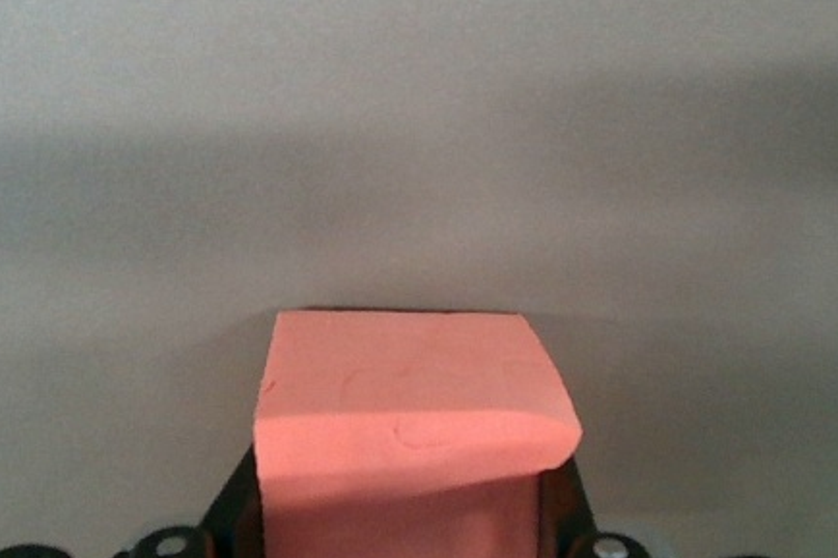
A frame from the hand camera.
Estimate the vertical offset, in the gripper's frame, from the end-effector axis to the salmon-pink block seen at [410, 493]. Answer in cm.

up 1.5

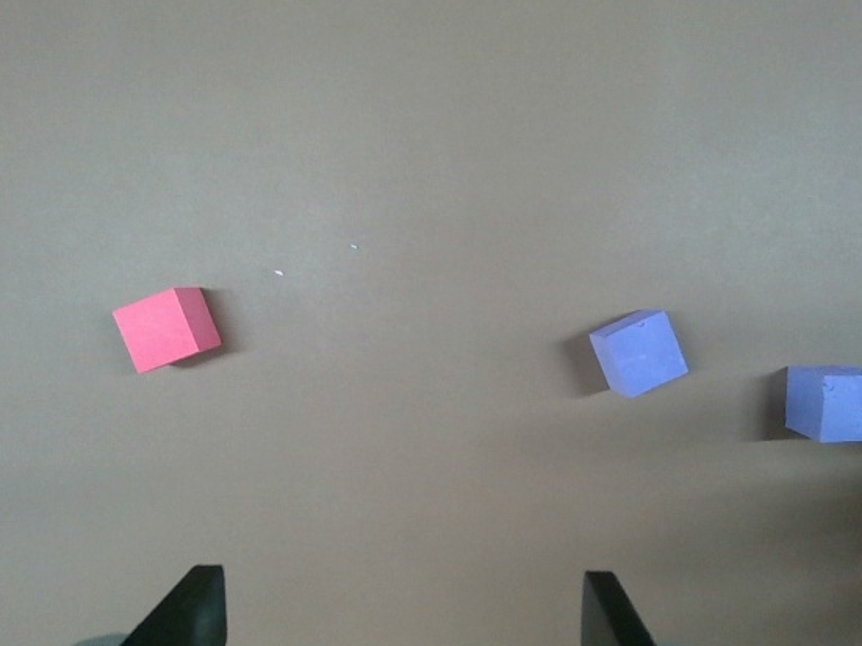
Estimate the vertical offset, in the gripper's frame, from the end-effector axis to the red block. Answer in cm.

up 6.9

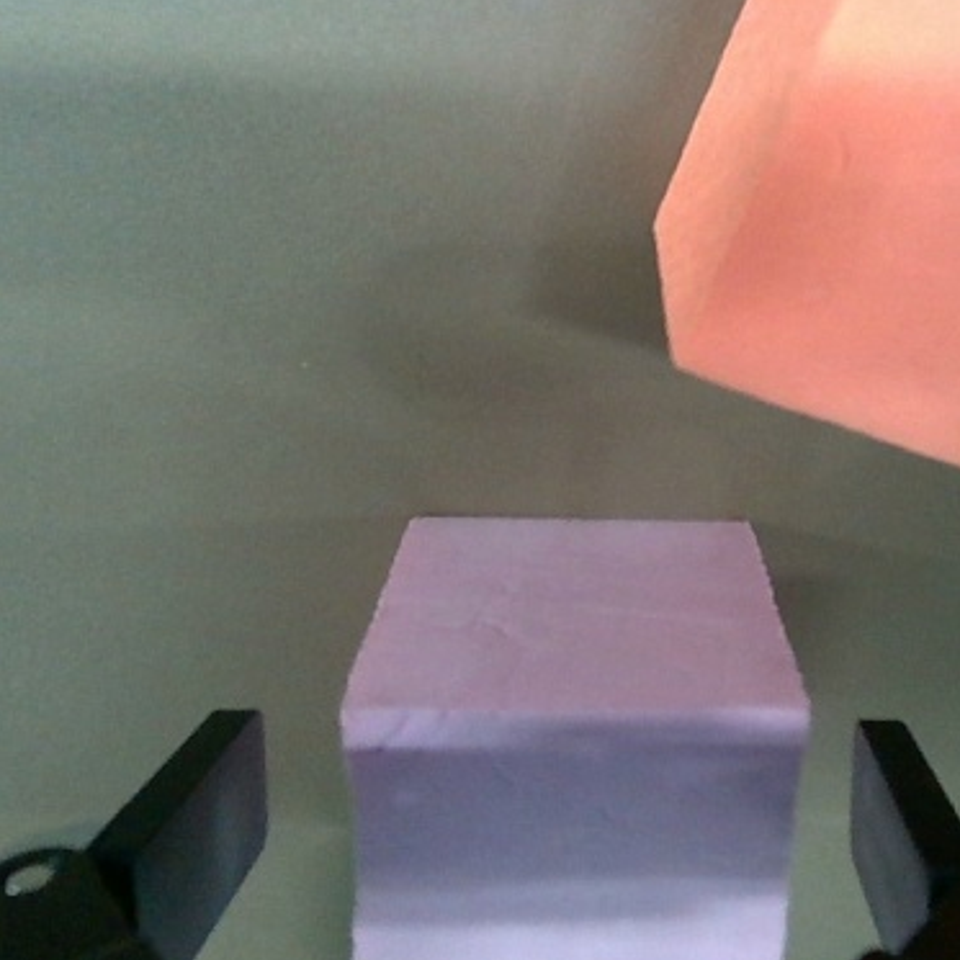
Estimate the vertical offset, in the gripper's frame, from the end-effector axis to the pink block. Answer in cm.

up 2.3

